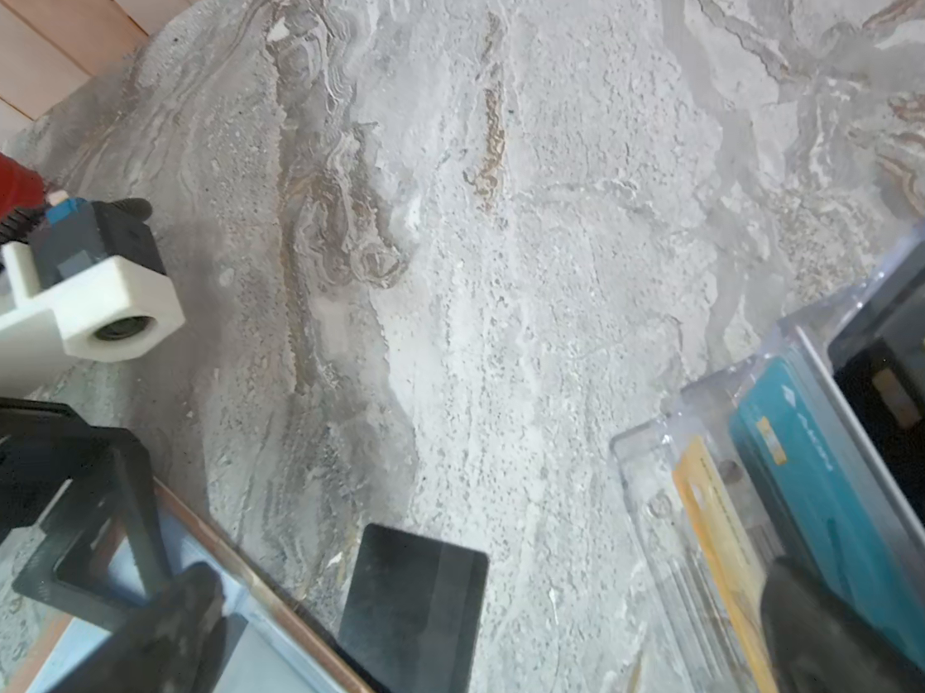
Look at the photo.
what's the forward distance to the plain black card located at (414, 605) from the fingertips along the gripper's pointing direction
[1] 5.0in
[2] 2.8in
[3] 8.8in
[2] 2.8in
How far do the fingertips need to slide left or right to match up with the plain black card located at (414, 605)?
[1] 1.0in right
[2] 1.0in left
[2] 1.0in left
